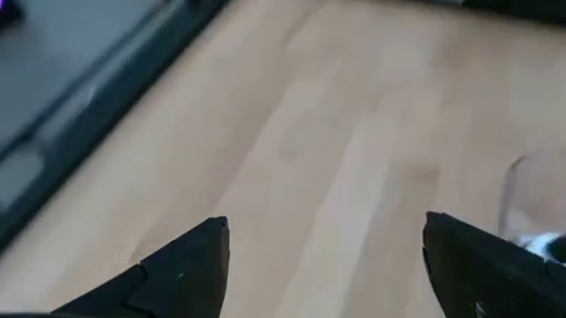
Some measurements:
viewer distance to the point at (x=240, y=113) ... 46.1cm.
viewer distance to the point at (x=69, y=42) ... 204.2cm.
viewer distance to the point at (x=33, y=50) ... 202.8cm.
